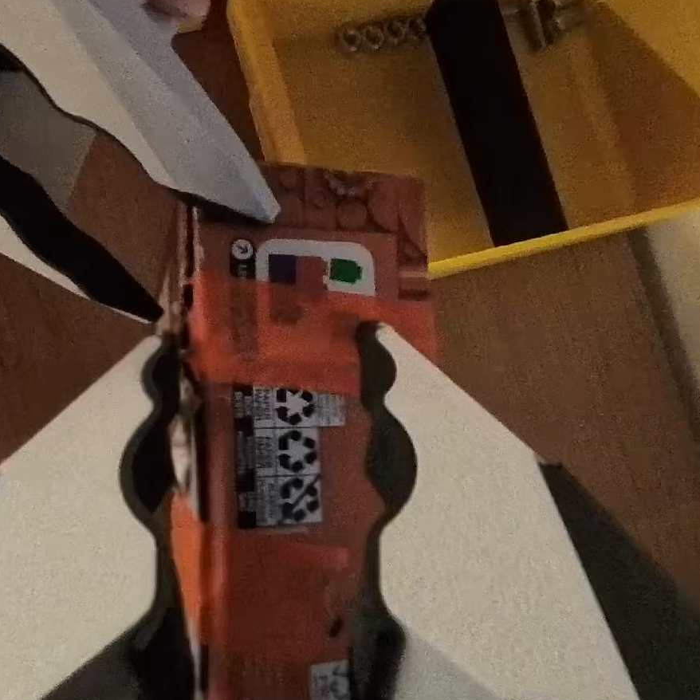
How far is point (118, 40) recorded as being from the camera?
0.121 metres

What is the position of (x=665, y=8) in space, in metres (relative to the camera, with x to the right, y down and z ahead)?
(0.205, -0.225, 0.475)

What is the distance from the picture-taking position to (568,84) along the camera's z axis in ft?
1.712

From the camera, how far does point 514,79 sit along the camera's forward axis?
0.417m

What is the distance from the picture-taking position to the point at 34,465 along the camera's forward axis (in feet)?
0.290

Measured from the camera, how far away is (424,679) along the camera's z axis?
2.65 inches

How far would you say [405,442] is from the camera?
100 mm

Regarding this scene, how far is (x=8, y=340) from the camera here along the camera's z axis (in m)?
0.364

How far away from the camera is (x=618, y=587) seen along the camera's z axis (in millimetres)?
78

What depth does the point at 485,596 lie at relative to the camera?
0.075 meters
